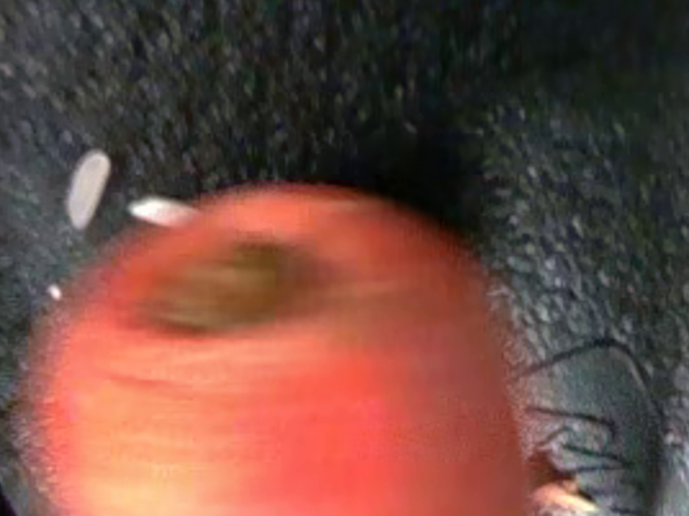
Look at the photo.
The spot at (281, 463) is how far from the camera?
Answer:
Roughly 62mm.
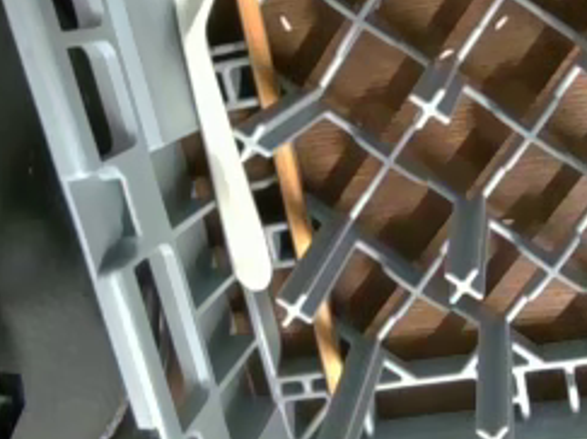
The spot at (530, 107) is how far from the camera?
Answer:
Roughly 293mm.
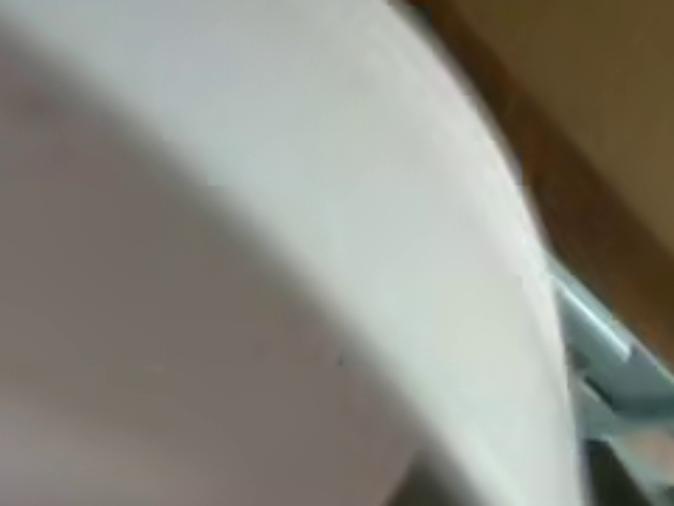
The spot at (495, 52) is how far from the camera?
Answer:
Roughly 415mm.
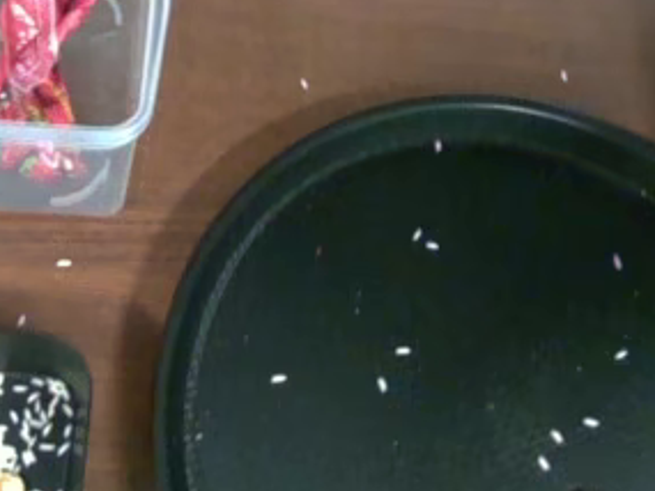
The spot at (19, 1) is how far from the camera?
Answer:
Roughly 354mm.
